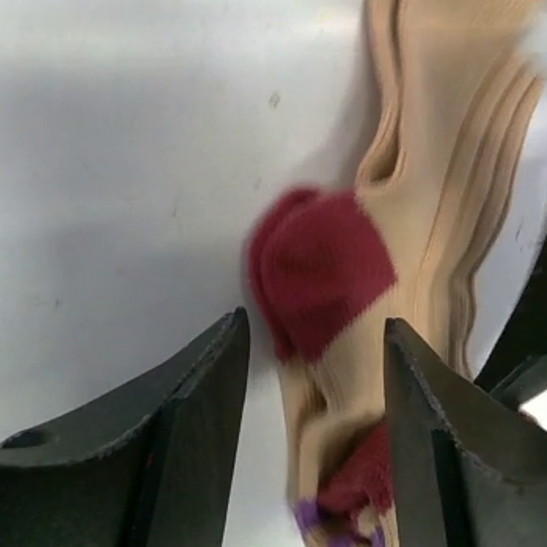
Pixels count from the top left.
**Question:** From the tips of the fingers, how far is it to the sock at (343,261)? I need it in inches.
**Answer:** 1.4

